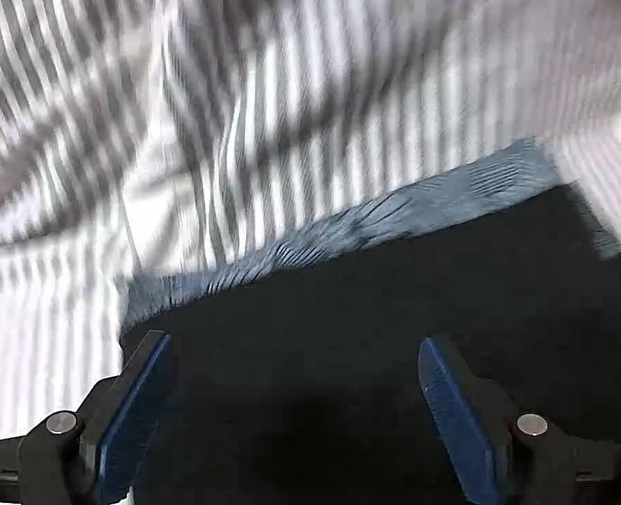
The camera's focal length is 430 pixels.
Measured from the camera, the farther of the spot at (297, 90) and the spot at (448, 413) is the spot at (297, 90).
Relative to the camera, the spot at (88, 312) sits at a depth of 254 mm.
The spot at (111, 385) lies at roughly 88 mm from the camera.
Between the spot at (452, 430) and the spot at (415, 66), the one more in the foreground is the spot at (452, 430).
